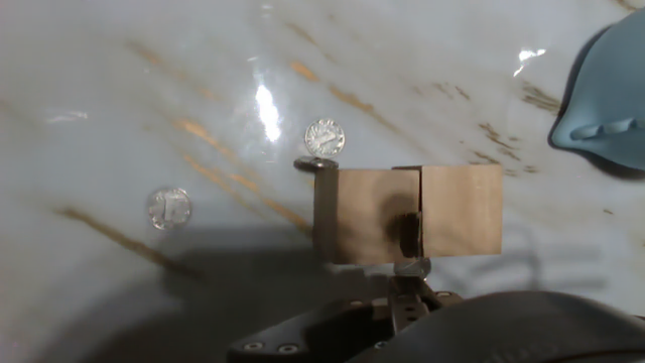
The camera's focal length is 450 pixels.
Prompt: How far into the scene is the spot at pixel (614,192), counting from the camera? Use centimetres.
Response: 33.1 centimetres

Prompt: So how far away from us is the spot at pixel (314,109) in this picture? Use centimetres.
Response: 28.2 centimetres

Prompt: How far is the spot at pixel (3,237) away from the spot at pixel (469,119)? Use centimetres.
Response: 28.5 centimetres

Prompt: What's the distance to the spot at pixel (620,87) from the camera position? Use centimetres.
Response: 27.6 centimetres

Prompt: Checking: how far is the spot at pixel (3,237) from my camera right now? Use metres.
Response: 0.246 metres

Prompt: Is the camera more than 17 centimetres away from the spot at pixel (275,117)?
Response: Yes

